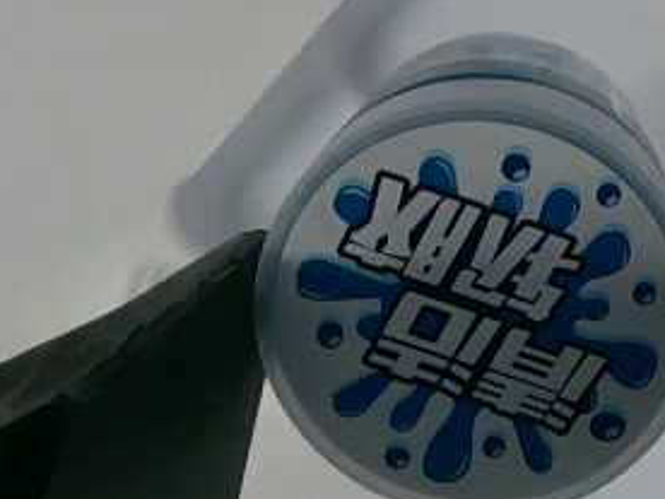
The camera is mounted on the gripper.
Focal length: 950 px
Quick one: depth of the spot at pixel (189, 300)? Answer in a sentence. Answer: That's 4.7 inches.
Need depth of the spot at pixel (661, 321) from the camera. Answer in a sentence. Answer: The camera is 4.9 inches from the spot at pixel (661, 321).
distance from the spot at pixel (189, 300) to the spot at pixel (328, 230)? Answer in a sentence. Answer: They're about 0.8 inches apart.
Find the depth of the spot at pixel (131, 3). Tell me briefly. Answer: Looks like 15.8 inches.
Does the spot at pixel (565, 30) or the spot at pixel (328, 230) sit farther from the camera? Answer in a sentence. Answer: The spot at pixel (565, 30) is more distant.
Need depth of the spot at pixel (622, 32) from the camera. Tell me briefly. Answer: Close to 13.1 inches.
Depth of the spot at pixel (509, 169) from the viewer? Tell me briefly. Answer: Roughly 4.7 inches from the viewpoint.
